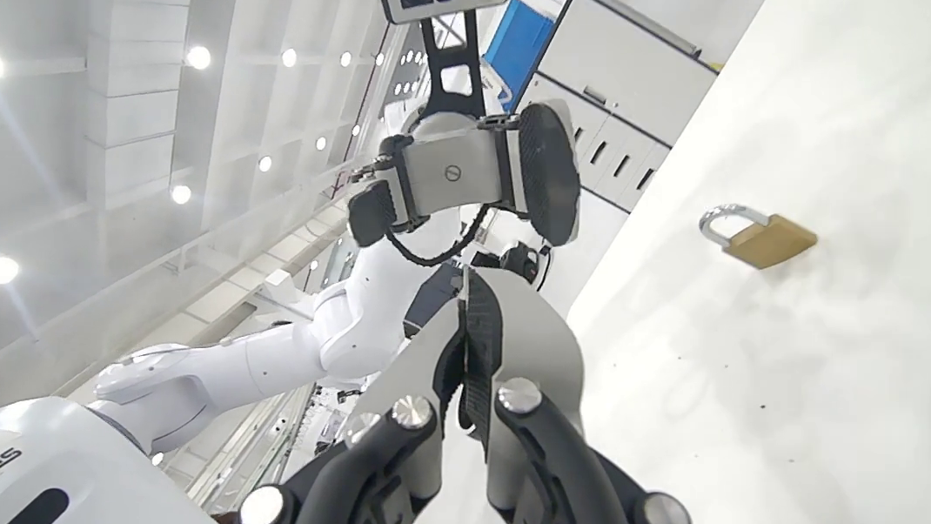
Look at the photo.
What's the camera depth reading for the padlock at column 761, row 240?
approx. 271 millimeters
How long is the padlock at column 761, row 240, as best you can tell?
approx. 63 millimeters
